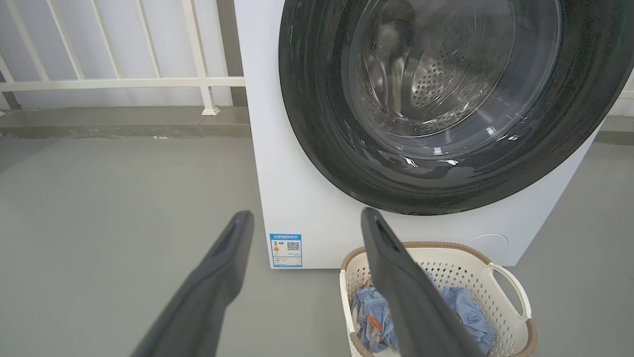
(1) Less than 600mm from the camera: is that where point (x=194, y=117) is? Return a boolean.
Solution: False
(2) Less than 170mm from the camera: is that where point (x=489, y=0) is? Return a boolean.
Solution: False
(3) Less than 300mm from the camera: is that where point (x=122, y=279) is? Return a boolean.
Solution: False
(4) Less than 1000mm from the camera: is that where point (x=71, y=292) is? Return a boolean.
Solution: True
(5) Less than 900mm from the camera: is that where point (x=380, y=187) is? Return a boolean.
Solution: True
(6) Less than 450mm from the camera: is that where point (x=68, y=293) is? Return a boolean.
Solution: False
